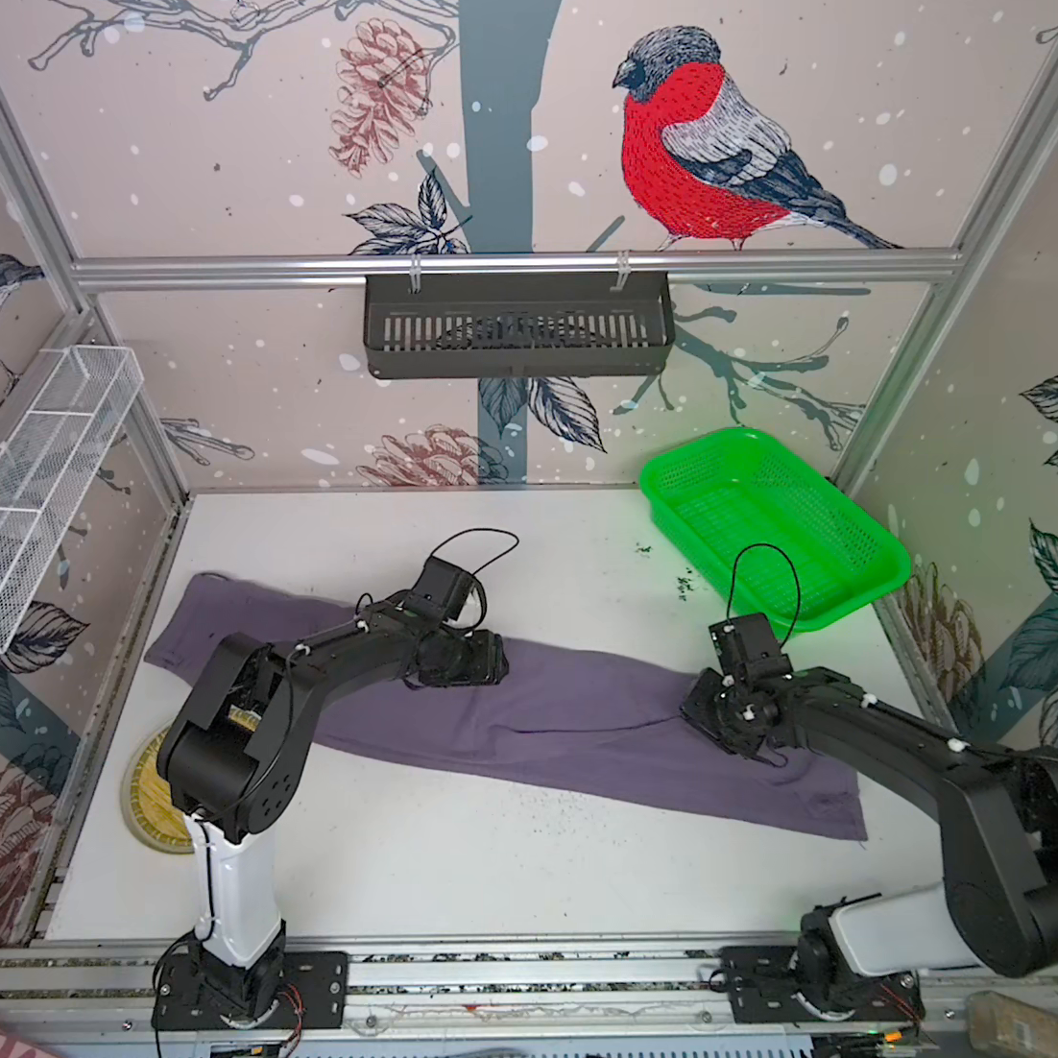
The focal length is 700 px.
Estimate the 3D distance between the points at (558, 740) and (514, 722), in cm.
6.3
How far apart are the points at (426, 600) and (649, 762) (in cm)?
39.2
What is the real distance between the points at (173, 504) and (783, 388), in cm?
109.3
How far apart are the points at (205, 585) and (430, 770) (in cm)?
46.0
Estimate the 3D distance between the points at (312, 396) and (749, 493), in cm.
76.7
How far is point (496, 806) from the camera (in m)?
0.885
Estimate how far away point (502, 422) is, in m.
1.209
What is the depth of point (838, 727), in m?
0.603
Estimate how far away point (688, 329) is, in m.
1.063
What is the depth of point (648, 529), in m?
1.191
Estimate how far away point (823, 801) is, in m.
0.869
